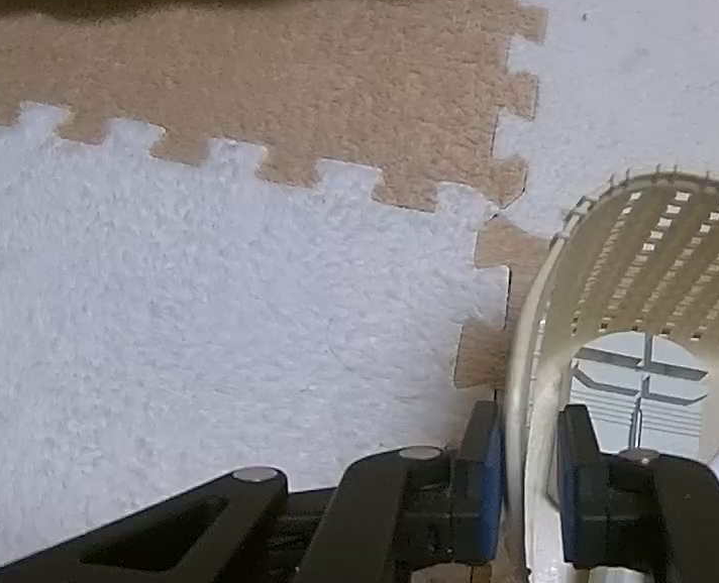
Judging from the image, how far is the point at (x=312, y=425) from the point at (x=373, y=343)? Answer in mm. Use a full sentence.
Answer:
The vector from the point at (x=312, y=425) to the point at (x=373, y=343) has a length of 37 mm.
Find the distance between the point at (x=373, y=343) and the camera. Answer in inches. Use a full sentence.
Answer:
From the viewpoint of this photo, the point at (x=373, y=343) is 10.6 in away.
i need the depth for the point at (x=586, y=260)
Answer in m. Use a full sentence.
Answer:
In this image, the depth of the point at (x=586, y=260) is roughly 0.212 m.
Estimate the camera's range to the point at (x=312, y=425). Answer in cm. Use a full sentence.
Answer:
The z-distance from the camera to the point at (x=312, y=425) is 25.6 cm.
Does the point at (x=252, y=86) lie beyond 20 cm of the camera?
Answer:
yes
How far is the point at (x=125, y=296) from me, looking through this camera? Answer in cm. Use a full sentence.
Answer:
Relative to the camera, the point at (x=125, y=296) sits at a depth of 27.4 cm.
